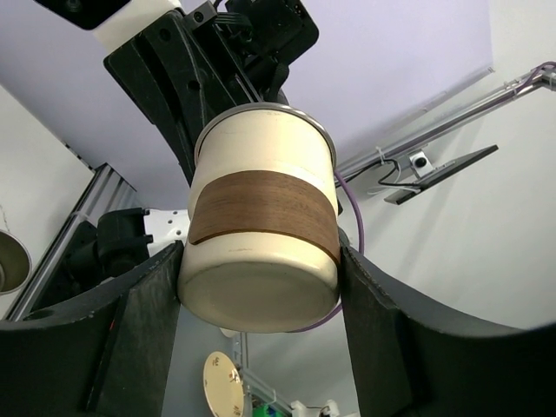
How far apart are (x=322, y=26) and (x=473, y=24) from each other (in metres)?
0.33

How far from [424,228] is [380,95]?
20.74 inches

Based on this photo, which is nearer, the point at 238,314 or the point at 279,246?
the point at 279,246

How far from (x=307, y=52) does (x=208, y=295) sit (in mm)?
660

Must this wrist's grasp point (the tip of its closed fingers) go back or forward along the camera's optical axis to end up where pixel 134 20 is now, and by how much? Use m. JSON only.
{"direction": "forward", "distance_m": 0.060}

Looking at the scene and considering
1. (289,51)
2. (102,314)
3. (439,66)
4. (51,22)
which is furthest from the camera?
(439,66)

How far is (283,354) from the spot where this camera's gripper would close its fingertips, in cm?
138.3

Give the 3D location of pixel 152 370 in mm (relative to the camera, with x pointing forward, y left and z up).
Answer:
(104, 38, -49)

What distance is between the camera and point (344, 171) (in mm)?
809

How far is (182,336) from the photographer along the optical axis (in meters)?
0.71

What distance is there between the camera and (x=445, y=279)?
1.27 m

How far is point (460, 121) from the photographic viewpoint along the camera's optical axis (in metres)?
0.76

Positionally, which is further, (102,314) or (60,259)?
(60,259)

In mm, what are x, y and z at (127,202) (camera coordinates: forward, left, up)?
(753, 332, 18)

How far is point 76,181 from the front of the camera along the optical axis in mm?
644

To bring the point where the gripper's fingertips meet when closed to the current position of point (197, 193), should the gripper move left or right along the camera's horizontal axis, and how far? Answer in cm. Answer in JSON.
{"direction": "left", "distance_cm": 2.7}

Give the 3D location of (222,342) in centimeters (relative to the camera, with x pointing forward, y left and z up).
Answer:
(84.5, 13.4, -32.9)

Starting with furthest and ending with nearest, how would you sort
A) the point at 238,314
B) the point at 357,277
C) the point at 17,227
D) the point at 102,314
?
the point at 17,227 > the point at 238,314 > the point at 357,277 > the point at 102,314

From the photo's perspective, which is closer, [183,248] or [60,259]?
[183,248]

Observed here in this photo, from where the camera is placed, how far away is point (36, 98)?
634 mm

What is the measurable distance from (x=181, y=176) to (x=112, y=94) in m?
0.22

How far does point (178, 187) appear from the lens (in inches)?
31.90

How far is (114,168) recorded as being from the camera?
759mm

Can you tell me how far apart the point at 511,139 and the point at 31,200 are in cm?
114.1

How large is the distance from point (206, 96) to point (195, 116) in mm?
24

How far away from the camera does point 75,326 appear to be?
6.6 centimetres

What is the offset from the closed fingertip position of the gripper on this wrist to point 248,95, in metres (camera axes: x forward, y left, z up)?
(0.080, 0.014, 0.095)
